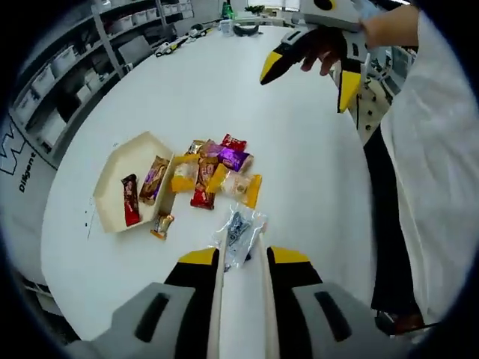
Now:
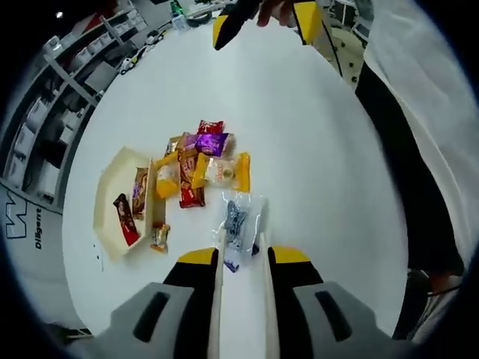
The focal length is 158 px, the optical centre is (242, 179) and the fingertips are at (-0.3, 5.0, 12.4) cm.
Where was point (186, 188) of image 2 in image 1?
[200, 190]
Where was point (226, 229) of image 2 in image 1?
[228, 234]
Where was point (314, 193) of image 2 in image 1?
[307, 224]
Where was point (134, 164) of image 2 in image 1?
[153, 151]
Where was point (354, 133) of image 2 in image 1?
[352, 185]
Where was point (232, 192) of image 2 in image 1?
[240, 205]
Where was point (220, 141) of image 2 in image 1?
[241, 159]
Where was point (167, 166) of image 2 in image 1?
[187, 164]
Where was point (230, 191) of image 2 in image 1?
[239, 204]
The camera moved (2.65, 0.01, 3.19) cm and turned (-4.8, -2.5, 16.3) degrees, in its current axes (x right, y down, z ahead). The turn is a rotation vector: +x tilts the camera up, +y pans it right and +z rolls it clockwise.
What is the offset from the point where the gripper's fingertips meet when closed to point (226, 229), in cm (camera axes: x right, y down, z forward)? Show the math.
Same point in image 1: (228, 234)
Lens distortion: small
Corrected for the turn = (228, 234) rotated by (4.8, 2.5, -16.3) degrees = (249, 220)
Shift in x = 249 - 226 = 23 px
Pixels from centre = 249 - 242 = 7 px
Depth = (focal length × move right - pixels from centre × move ahead) / shift = (158 × 2.65 - 7 × 3.19) / 23 = (418.7 - 22.33) / 23 = 396.37 / 23 = 17.2 cm
Right of the camera ≈ -1.8 cm
Down from the camera ≈ 5.7 cm
Offset = (right, down, depth) - fingertips = (-1.8, 5.7, 17.2) - (-0.3, 5.0, 12.4) = (-1.5, 0.7, 4.8) cm
Between the fingers? no
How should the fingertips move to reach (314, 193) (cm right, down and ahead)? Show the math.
Same point in image 1: (307, 224)
Lens distortion: small
Corrected for the turn = (307, 224) rotated by (4.8, 2.5, -16.3) degrees = (322, 190)
Shift in x = 322 - 314 = 8 px, too small to triangulate
Estimated depth ≈ 16.9 cm
Right of the camera ≈ 8.3 cm
Down from the camera ≈ 1.7 cm
Offset = (right, down, depth) - fingertips = (8.3, 1.7, 16.9) - (-0.3, 5.0, 12.4) = (8.6, -3.3, 4.5) cm
Between the fingers? no
